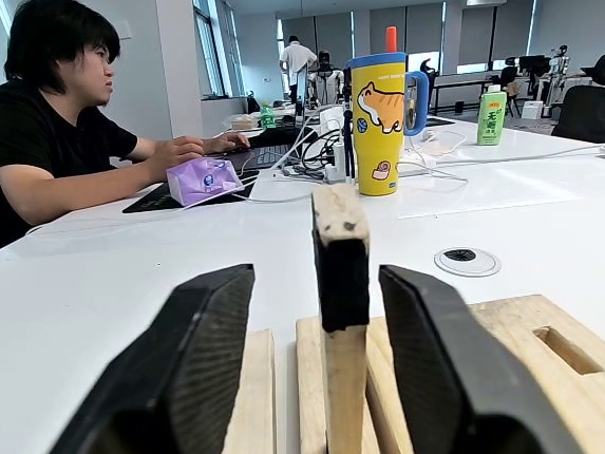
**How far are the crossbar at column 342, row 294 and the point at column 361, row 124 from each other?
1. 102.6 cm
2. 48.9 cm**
2

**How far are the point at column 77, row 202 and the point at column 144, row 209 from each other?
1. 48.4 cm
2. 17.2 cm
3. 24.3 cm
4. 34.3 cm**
2

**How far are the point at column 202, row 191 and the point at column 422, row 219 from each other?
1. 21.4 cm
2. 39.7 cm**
2

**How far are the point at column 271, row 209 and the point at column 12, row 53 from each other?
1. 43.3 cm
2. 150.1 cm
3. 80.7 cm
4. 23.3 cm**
3

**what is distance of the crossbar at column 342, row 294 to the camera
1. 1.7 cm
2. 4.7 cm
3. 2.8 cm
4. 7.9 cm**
4

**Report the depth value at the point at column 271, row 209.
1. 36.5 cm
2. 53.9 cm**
2

